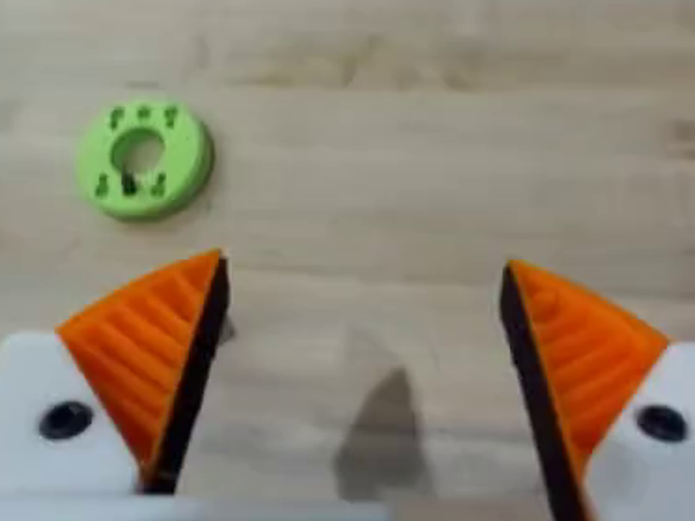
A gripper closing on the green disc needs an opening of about 9.0 centimetres.
